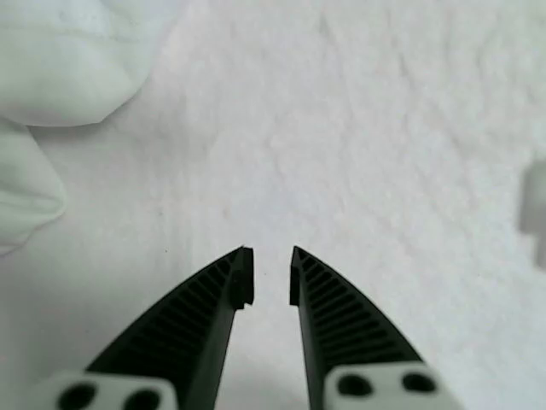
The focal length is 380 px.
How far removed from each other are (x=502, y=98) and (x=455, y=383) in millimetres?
151

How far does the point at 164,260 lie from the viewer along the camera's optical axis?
201 millimetres

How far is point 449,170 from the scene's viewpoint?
0.182 metres

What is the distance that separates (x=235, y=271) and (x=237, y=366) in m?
0.118

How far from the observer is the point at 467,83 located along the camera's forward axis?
172mm

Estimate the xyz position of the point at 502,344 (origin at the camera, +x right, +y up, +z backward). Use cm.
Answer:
(12.2, -7.4, -20.5)

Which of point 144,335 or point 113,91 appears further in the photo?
point 113,91

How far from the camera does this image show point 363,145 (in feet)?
0.592

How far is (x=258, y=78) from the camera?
17.5cm

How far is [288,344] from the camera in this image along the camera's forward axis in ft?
0.691

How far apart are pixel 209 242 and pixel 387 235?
90 millimetres

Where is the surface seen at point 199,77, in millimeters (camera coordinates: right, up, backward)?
(-33, 58, -176)

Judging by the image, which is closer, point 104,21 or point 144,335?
point 144,335

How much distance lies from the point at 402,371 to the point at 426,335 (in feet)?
0.469

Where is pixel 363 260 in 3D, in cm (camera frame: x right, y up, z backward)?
(4.6, -2.9, -19.6)

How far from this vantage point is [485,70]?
17.0 cm

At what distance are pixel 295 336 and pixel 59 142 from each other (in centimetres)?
15.6

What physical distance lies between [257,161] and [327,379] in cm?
12.3

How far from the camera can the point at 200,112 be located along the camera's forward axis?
0.590 ft

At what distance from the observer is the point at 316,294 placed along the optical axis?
108mm

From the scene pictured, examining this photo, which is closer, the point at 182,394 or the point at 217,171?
the point at 182,394
